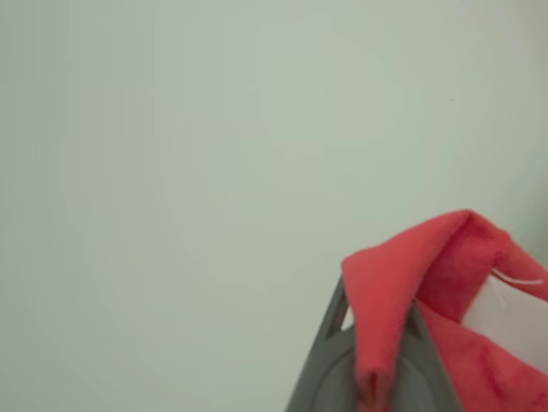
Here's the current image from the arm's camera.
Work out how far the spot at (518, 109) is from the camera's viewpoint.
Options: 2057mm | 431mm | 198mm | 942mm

942mm

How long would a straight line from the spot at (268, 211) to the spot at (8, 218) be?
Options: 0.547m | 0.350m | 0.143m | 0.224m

0.350m

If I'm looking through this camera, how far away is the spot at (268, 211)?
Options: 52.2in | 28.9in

28.9in

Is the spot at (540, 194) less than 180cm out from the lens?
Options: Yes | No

Yes

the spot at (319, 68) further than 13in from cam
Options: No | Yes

Yes

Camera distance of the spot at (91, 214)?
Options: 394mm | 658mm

658mm

